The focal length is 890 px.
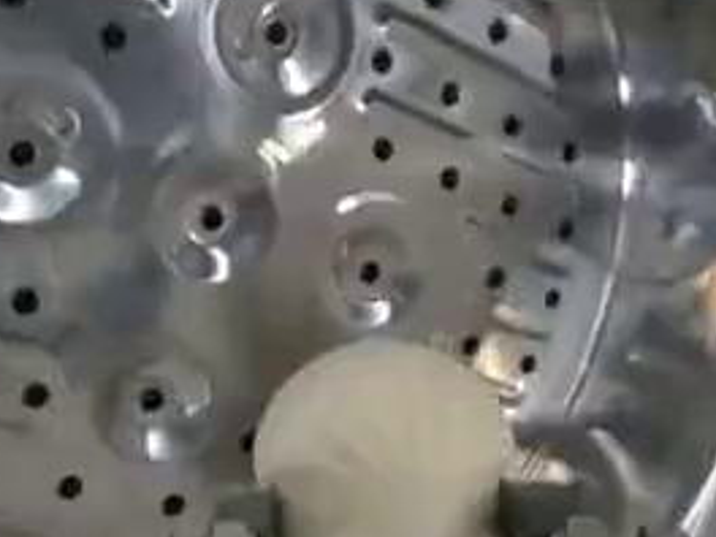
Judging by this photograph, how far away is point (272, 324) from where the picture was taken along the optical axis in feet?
0.819

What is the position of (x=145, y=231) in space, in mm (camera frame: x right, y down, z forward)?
(-55, -9, 231)

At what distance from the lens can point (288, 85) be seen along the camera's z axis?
0.240 metres

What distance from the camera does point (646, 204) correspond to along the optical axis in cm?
27.8

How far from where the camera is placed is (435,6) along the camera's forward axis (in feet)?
0.843

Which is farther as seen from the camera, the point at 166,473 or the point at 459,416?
the point at 166,473

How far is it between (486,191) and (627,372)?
0.072m

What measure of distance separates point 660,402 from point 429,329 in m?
0.072

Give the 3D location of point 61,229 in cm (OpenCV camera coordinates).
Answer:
(-7.5, -1.0, 22.2)

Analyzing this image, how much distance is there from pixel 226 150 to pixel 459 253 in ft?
0.264

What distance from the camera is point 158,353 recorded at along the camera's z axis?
23.8 cm

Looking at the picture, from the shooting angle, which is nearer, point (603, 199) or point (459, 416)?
point (459, 416)

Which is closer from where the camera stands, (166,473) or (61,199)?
(61,199)

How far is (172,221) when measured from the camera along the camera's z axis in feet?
0.765

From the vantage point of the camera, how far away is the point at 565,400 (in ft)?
0.949

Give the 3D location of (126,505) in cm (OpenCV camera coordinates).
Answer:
(-6.4, 6.5, 24.1)

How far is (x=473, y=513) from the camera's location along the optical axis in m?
0.184

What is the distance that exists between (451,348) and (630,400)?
5.7cm

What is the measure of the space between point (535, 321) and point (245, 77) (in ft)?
0.396

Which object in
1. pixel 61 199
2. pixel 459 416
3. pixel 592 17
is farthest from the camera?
pixel 592 17

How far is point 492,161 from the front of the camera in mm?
274

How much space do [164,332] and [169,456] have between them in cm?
3.6

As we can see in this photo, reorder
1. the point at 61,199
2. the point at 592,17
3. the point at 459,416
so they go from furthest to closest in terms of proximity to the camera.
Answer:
the point at 592,17, the point at 61,199, the point at 459,416
